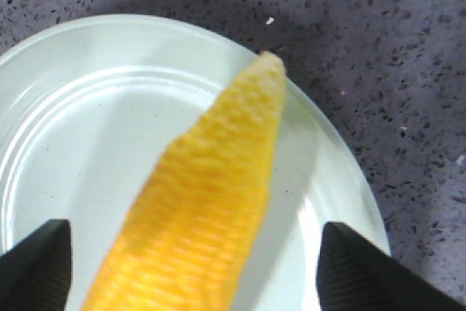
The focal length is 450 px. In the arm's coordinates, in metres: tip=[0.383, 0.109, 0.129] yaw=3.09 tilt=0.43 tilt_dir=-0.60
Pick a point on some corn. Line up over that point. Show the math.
Corn: pixel (159, 300)
Where the gripper would land: (206, 245)
Error right in the picture ≈ -0.012 m
Error up in the picture ≈ -0.017 m
Picture right, in the arm's axes = (cos(yaw), sin(yaw)) = (cos(3.09), sin(3.09)) = (-0.999, 0.052)
Picture up, in the arm's axes = (-sin(yaw), cos(yaw)) = (-0.052, -0.999)
Move = error right × picture right + error up × picture up = -0.012 × (-0.999, 0.052) + (-0.017) × (-0.052, -0.999) = (0.013, 0.016) m
New position = tip + move = (0.383, 0.109) + (0.013, 0.016) = (0.396, 0.125) m
Distance to move = √(0.013² + 0.016²) = 0.021 m
Lined up already (within 0.02 m)? 0.021 ≥ 0.02, so no
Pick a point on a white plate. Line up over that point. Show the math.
White plate: pixel (59, 133)
Where the gripper would land: (206, 245)
Error right in the picture ≈ -0.083 m
Error up in the picture ≈ 0.022 m
Picture right, in the arm's axes = (cos(yaw), sin(yaw)) = (cos(3.09), sin(3.09)) = (-0.999, 0.052)
Picture up, in the arm's axes = (-sin(yaw), cos(yaw)) = (-0.052, -0.999)
Move = error right × picture right + error up × picture up = -0.083 × (-0.999, 0.052) + 0.022 × (-0.052, -0.999) = (0.082, -0.026) m
New position = tip + move = (0.383, 0.109) + (0.082, -0.026) = (0.465, 0.083) m
Distance to move = √(0.082² + (-0.026)²) = 0.086 m
Lined up already (within 0.02 m)? 0.086 ≥ 0.02, so no
